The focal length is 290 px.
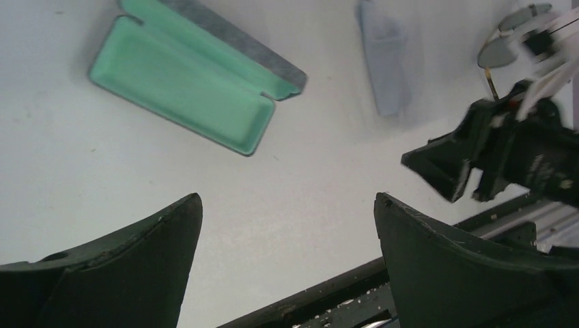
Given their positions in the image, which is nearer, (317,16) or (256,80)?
(256,80)

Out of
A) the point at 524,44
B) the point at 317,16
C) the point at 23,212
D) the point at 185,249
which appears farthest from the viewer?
the point at 317,16

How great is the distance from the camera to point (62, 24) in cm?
24.8

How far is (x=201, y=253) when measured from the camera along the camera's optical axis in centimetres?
31.2

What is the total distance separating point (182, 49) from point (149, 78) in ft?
0.139

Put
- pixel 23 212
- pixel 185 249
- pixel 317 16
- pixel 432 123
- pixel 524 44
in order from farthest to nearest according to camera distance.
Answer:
1. pixel 432 123
2. pixel 317 16
3. pixel 23 212
4. pixel 524 44
5. pixel 185 249

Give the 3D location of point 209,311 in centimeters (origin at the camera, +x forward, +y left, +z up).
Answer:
(32.1, 8.9, -16.1)

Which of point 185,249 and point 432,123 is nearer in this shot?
point 185,249

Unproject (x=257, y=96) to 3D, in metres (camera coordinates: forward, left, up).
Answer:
(0.315, 0.036, 0.073)

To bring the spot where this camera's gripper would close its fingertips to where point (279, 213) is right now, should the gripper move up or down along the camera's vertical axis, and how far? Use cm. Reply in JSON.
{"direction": "down", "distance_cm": 3.9}

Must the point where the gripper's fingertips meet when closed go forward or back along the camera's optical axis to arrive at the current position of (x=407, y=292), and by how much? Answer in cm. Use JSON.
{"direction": "back", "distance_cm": 4.2}

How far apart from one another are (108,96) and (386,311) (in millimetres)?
435

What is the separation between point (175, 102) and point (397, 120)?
0.918 feet

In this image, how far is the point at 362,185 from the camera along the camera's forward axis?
384 mm

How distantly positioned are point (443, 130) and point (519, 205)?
0.795 feet

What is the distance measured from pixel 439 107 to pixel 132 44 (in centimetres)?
39.5

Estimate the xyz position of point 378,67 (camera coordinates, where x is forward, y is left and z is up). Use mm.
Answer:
(378, -113, 126)

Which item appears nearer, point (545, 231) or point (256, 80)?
point (256, 80)

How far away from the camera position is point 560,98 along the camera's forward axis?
54.7 centimetres

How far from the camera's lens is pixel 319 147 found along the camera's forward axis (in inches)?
13.97

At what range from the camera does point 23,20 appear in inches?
9.39

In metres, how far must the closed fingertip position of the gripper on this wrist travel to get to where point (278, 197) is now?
0.192

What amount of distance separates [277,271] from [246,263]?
0.041m

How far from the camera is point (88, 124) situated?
10.30 inches

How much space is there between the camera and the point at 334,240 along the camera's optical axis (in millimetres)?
375

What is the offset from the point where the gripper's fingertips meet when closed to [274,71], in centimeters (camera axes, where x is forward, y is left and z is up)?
(8.8, 1.2, 9.4)

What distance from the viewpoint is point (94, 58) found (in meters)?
0.259
